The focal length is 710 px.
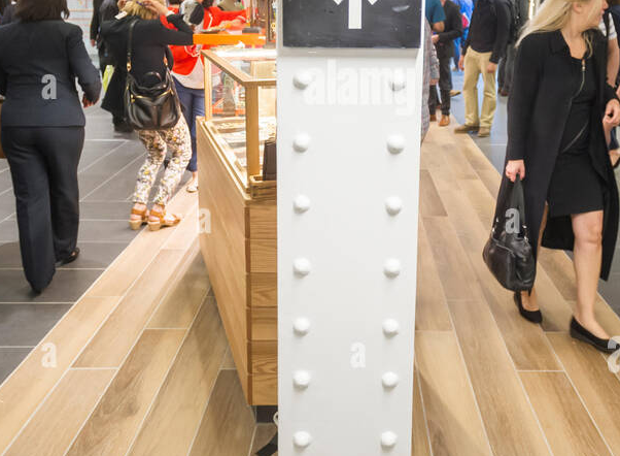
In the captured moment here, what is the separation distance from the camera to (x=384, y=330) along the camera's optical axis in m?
1.71

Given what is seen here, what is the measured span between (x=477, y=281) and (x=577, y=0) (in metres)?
1.82

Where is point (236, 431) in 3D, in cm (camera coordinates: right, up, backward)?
(-27, -75, -282)

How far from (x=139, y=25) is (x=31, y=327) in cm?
223

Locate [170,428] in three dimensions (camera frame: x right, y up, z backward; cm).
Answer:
(-52, -75, -286)

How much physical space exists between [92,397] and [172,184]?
242 cm

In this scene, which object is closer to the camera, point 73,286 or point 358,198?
point 358,198

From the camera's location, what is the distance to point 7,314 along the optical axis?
3.87 m

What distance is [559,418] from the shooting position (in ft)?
9.36

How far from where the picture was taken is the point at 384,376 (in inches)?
68.9

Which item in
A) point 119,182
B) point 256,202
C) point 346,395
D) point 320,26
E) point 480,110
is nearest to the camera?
point 320,26

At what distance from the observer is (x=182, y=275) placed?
432 cm

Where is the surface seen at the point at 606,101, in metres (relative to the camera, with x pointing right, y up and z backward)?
(1.39, 0.59, -3.17)

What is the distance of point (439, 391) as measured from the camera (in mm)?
3074

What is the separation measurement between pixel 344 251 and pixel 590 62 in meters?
2.04

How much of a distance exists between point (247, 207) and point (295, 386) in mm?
964

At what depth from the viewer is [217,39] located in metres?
5.04

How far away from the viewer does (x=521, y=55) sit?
121 inches

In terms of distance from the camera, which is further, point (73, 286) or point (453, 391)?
point (73, 286)

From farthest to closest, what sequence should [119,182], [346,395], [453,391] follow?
[119,182] → [453,391] → [346,395]

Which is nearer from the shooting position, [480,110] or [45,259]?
[45,259]

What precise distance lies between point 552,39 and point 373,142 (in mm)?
1848

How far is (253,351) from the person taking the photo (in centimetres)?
272
